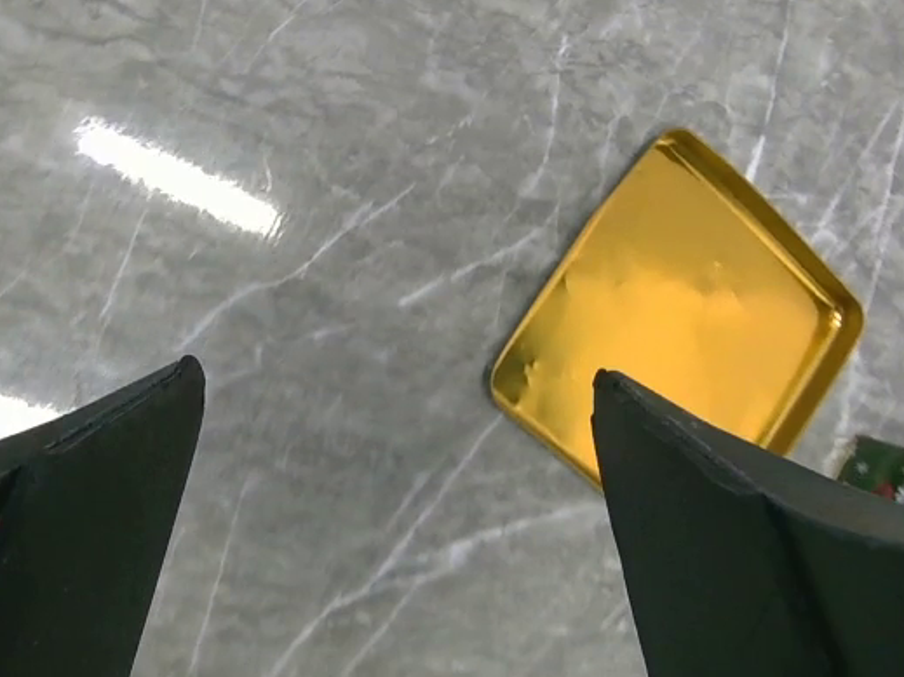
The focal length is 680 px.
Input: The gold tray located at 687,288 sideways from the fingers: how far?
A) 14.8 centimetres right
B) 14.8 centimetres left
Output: A
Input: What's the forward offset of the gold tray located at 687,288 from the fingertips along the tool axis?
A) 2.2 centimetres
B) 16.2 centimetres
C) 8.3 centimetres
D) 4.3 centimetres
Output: B
